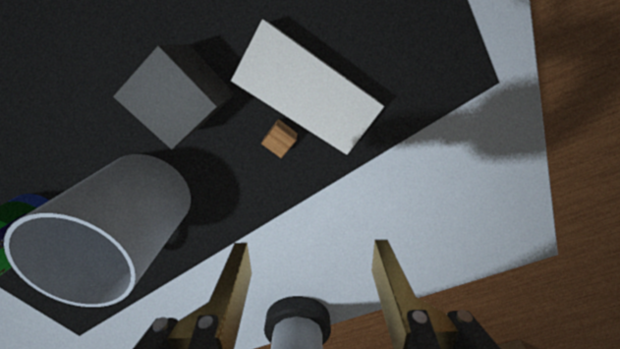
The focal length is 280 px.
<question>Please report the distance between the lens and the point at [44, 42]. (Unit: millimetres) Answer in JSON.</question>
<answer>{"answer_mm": 234}</answer>
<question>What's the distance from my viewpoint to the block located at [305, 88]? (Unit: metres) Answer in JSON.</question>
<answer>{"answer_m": 0.221}</answer>
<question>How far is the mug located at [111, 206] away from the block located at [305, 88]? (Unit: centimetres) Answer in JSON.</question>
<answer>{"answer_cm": 17.2}</answer>
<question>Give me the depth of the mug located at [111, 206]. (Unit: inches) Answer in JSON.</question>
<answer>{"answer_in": 8.1}</answer>
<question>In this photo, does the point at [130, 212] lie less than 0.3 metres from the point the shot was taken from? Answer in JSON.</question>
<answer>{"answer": true}</answer>
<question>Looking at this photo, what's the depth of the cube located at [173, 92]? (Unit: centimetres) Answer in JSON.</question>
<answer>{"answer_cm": 20.0}</answer>
